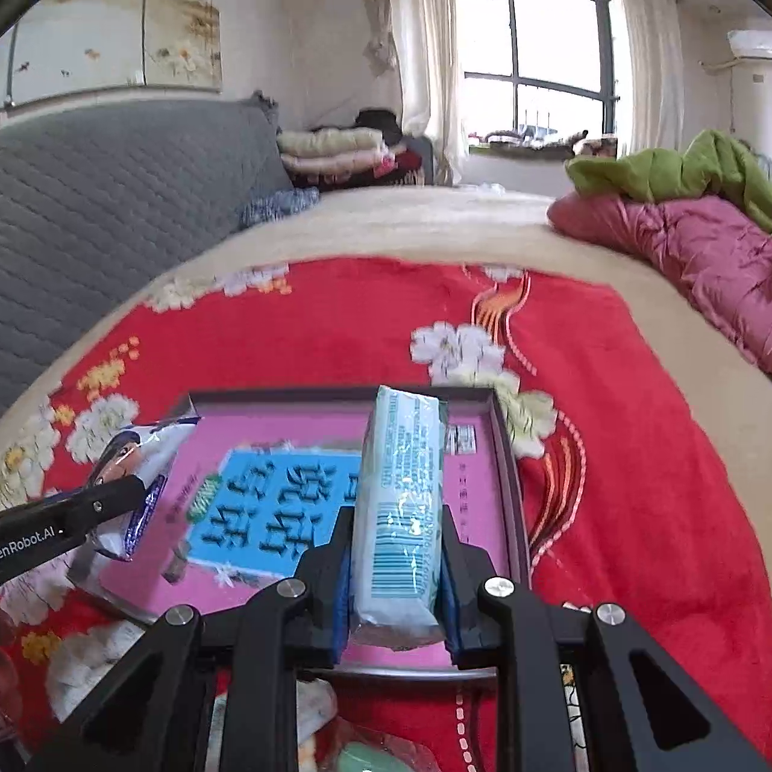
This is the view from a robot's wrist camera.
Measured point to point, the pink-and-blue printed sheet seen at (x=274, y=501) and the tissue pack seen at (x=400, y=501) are 19.0cm apart.
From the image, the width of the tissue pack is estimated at 2.3cm.
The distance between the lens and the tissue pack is 9.5cm.
